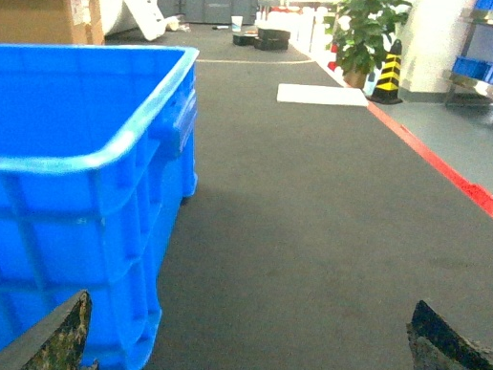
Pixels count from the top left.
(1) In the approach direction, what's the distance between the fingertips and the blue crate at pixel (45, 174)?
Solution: 8.1 centimetres
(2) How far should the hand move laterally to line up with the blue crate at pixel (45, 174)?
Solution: left: 8.4 centimetres
